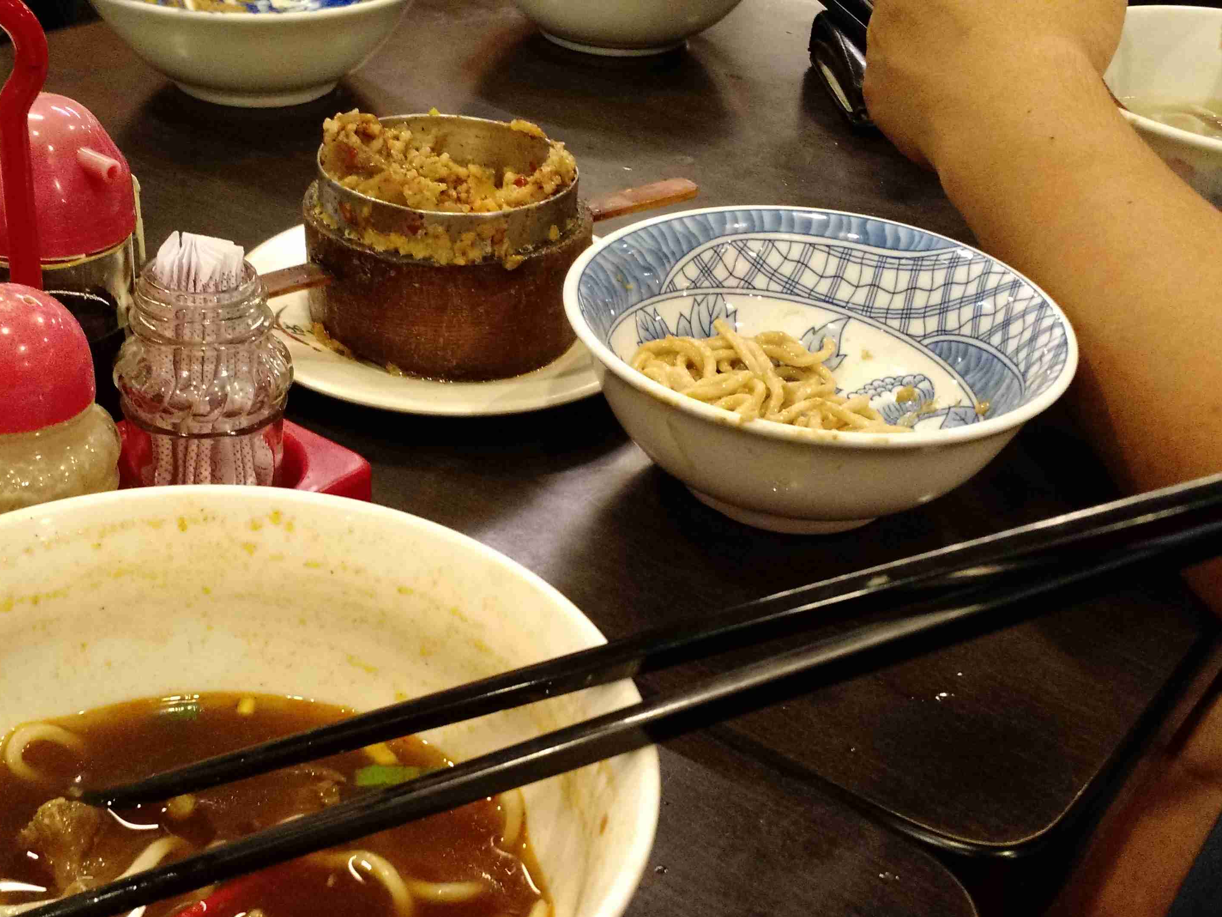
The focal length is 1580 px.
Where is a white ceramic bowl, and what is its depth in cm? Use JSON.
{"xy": [817, 302], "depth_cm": 53.9}
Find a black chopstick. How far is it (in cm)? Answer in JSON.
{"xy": [635, 721], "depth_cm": 28.2}
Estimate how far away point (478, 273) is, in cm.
50.2
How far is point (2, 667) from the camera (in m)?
0.34
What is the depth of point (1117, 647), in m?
0.44
